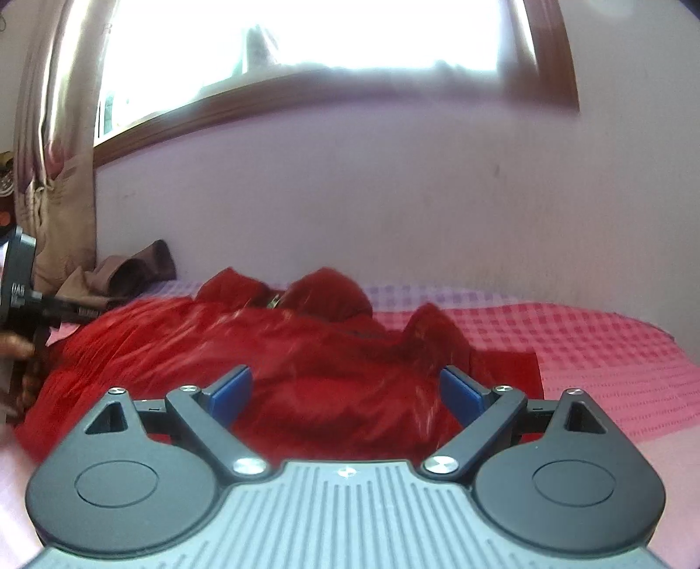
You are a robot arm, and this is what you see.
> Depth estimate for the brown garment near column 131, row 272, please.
approximately 53.6 cm
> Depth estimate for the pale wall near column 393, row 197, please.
approximately 47.5 cm
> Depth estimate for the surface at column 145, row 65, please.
approximately 61.3 cm
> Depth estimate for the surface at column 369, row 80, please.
approximately 42.9 cm
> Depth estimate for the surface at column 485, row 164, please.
approximately 43.2 cm
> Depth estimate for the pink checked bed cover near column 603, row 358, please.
approximately 32.8 cm
